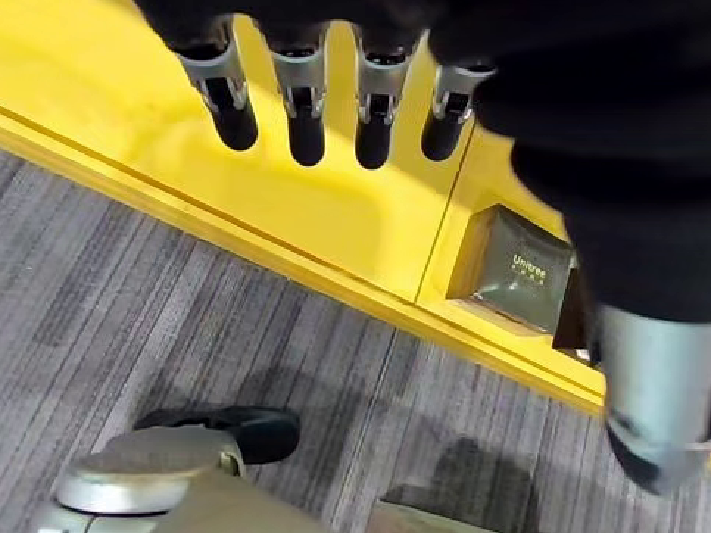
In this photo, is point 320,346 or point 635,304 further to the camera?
point 320,346

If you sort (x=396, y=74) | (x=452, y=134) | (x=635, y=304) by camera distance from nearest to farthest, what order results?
(x=635, y=304) → (x=396, y=74) → (x=452, y=134)

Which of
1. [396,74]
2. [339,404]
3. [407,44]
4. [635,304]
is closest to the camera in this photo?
[635,304]

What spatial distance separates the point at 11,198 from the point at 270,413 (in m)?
0.370

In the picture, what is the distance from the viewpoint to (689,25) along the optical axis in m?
0.043

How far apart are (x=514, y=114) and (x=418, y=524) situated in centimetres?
61.9

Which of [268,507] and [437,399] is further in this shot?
[437,399]

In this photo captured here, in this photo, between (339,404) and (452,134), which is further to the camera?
(339,404)

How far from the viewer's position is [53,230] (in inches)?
19.86

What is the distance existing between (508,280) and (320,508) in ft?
1.204

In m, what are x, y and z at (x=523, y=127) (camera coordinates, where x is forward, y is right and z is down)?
(0.061, 0.022, -0.018)

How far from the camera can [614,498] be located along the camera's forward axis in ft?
2.442

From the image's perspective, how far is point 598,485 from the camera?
28.90 inches

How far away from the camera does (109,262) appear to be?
520 mm

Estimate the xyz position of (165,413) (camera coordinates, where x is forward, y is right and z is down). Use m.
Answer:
(0.522, -0.214, 0.166)

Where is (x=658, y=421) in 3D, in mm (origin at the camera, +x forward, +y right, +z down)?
(75, 49, 25)

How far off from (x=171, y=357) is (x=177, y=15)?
0.501 m

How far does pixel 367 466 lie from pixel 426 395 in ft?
0.403

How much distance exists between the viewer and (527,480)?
2.240ft

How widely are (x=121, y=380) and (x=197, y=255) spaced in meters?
0.162

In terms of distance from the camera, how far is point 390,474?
605 mm

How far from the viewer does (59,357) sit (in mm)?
491

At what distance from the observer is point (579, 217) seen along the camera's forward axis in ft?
0.203
